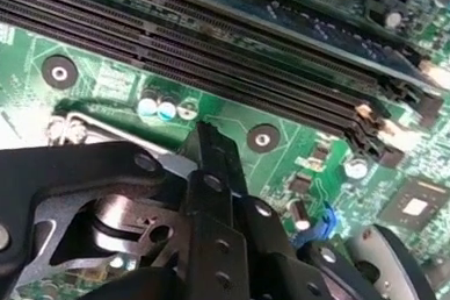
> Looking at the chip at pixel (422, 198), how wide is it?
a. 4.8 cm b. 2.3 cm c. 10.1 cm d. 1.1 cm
b
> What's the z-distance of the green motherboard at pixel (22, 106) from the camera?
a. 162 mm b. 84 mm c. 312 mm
a
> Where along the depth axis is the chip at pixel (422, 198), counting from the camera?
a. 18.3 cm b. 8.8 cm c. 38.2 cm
a
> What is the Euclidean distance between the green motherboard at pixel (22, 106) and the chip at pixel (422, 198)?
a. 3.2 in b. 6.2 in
b
